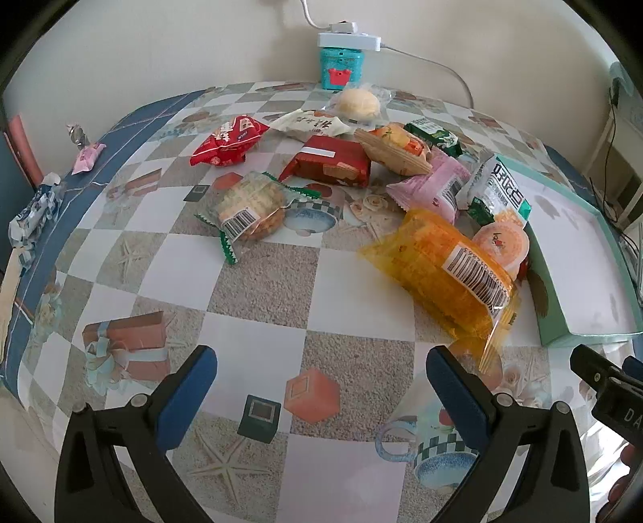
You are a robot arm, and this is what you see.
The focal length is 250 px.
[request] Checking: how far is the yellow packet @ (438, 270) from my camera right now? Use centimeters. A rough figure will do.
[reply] about 12 cm
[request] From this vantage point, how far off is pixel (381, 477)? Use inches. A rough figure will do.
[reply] about 4 in
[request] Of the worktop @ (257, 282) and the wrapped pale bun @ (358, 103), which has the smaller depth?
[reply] the worktop
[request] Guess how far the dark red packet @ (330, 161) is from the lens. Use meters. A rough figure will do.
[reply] about 0.19 m
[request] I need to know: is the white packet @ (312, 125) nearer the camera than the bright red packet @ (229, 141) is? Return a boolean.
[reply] false
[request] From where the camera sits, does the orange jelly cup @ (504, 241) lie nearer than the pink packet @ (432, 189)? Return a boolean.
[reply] true
